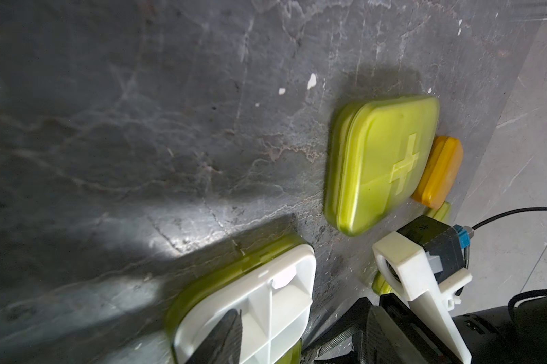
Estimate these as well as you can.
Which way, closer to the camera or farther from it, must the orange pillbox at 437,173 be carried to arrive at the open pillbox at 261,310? closer
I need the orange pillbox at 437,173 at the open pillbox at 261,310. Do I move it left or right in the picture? left
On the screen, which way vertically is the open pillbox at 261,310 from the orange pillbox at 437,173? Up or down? down
